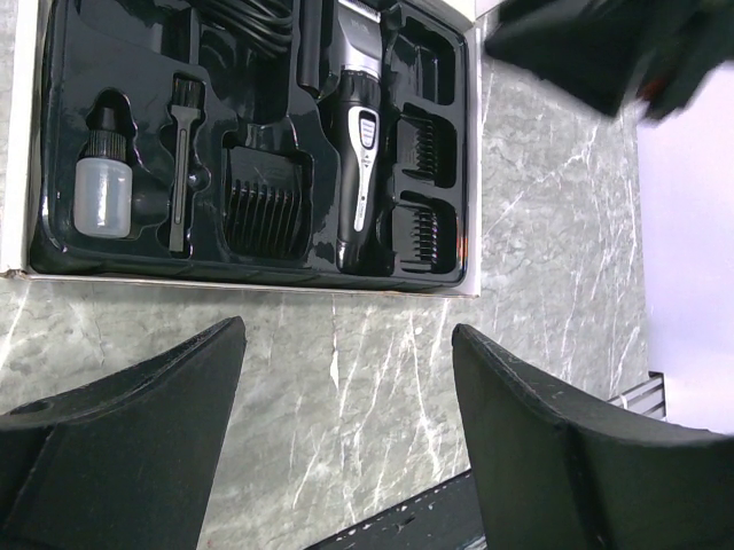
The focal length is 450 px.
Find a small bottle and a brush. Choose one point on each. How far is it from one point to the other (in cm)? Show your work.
Small bottle: at (103, 188), depth ≈ 18.2 cm
Brush: at (187, 91), depth ≈ 20.6 cm
Gap across the image ≈ 5.6 cm
Depth gap = 20.6 - 18.2 = 2.4 cm
Straight-line distance = √(gap across the image² + depth gap²) = √(5.6² + 2.4²) = 6.1 cm
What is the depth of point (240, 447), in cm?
27.3
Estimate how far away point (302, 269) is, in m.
0.240
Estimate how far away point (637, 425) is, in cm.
6.9
